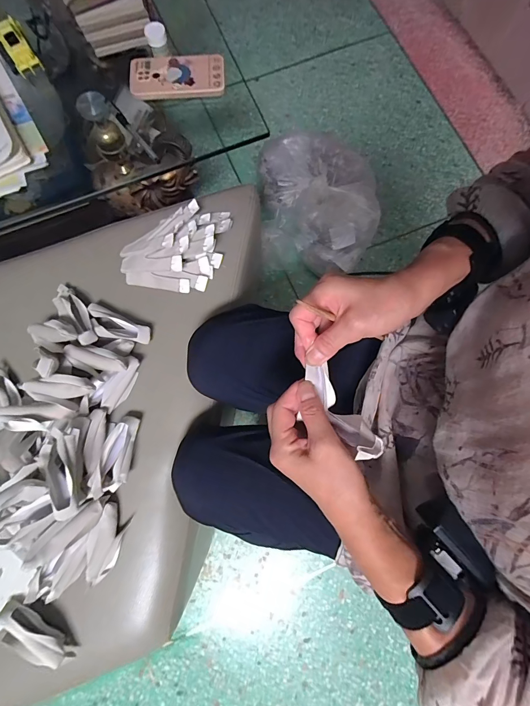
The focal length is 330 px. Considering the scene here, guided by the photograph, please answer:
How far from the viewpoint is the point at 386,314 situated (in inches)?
10.47

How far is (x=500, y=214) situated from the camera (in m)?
0.292

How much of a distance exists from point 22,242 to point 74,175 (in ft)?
0.796

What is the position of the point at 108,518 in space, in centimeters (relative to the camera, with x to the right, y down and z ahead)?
(-21.5, 22.8, 45.1)

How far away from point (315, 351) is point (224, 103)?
117.7cm

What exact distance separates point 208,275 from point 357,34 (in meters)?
1.396

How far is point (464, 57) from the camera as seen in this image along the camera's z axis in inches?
48.87

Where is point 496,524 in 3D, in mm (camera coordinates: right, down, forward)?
(159, 118, 224)

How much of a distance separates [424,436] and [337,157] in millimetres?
789

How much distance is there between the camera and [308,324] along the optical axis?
29.8 cm

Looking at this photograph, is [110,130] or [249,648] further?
[249,648]

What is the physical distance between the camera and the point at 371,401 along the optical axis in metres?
0.389

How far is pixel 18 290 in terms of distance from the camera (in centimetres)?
53.4

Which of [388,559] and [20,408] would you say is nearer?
[388,559]

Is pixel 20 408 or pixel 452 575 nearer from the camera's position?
pixel 452 575

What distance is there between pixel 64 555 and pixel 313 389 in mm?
397

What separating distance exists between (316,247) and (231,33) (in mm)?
1031

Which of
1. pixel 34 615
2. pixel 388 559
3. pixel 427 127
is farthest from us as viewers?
pixel 427 127

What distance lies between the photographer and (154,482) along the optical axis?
0.483 metres

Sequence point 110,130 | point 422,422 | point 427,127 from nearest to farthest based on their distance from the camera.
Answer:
point 422,422
point 110,130
point 427,127

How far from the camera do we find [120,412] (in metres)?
0.493

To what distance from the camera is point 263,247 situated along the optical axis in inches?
35.03

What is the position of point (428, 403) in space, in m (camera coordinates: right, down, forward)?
(0.177, 0.055, 0.356)
